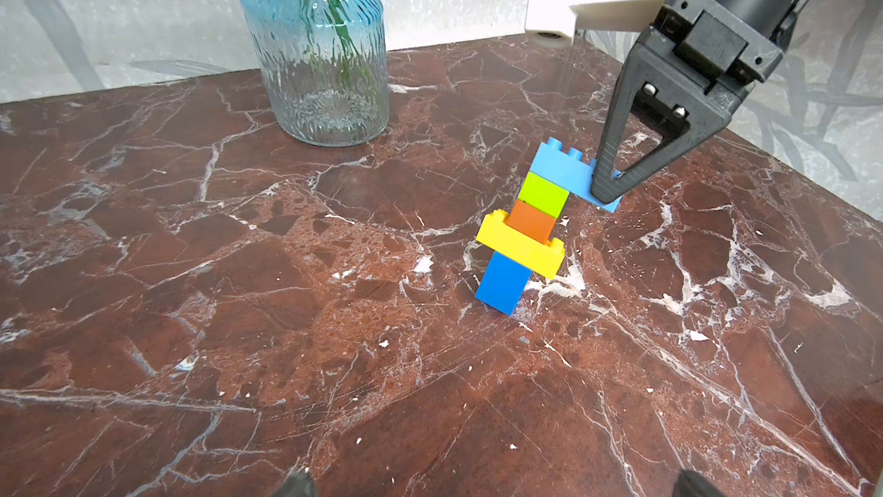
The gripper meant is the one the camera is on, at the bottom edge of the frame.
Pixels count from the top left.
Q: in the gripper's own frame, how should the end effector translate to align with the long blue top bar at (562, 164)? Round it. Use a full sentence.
Before approaching the long blue top bar at (562, 164), the arm must first move 0.05 m right and 0.05 m up.
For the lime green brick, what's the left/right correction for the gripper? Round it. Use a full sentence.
The left/right gap between the gripper fingers and the lime green brick measures 0.03 m right.
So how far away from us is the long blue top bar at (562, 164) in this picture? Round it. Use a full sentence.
From the look of it, the long blue top bar at (562, 164) is 0.24 m from the camera.
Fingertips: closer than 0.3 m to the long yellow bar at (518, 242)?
yep
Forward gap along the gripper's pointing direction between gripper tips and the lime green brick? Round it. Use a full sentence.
The lime green brick lies ahead of the gripper tips, along the gripper axis, by 0.19 m.
